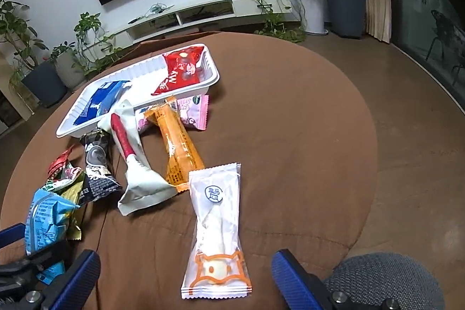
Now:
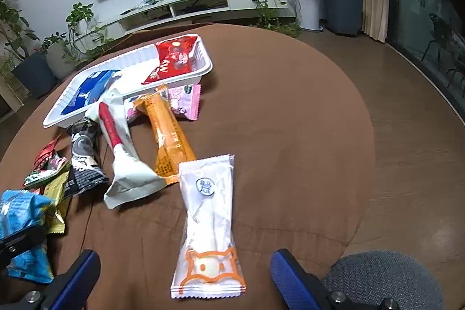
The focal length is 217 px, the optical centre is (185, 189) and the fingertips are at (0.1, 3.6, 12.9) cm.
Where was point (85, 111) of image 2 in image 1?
[98, 122]
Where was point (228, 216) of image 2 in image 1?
[236, 221]
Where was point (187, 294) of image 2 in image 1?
[197, 295]
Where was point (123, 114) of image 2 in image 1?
[135, 125]
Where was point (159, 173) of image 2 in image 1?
[170, 182]
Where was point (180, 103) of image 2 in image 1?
[189, 114]
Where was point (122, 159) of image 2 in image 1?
[135, 168]
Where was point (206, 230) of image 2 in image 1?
[215, 235]
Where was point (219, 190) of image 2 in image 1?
[226, 197]
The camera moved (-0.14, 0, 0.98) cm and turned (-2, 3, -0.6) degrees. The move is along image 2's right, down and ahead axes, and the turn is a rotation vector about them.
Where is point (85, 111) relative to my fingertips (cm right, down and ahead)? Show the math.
Match in image 1: (98, 122)
Lens distortion: too large to triangulate
Depth by eye ≈ 26.7 cm
Right of the camera ≈ -14.0 cm
Down from the camera ≈ -11.0 cm
From the fingertips = (right, down, depth) - fingertips = (-14.0, -11.0, 26.7) - (0.1, 3.6, 12.9) = (-14.1, -14.6, 13.8) cm
Between the fingers? no
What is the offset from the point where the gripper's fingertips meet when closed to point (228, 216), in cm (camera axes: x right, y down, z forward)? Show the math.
Match in image 1: (236, 221)
Lens distortion: small
Without the rotation = (236, 221) rotated by (2, -3, 0.6) degrees = (224, 213)
Parallax in x = 224 - 228 = -4 px, too small to triangulate
Depth by eye ≈ 13.8 cm
Right of the camera = (x - centre x) × depth / focal length = (228 - 185) × 13.8 / 217 = 2.7 cm
Down from the camera = (y - centre y) × depth / focal length = (216 - 189) × 13.8 / 217 = 1.7 cm
From the fingertips = (right, down, depth) - fingertips = (2.7, 1.7, 13.8) - (0.1, 3.6, 12.9) = (2.6, -1.9, 0.9) cm
Between the fingers? maybe
